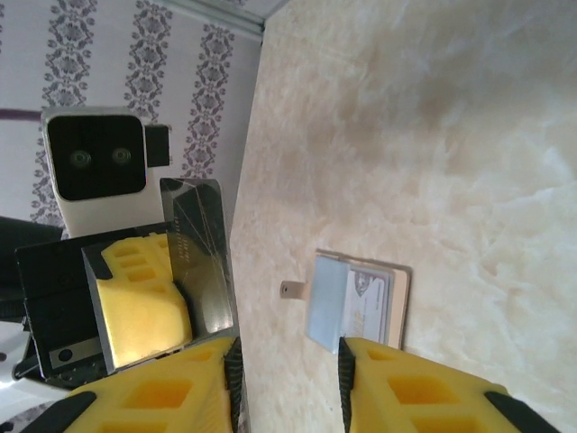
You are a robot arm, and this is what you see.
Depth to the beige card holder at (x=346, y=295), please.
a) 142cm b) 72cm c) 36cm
c) 36cm
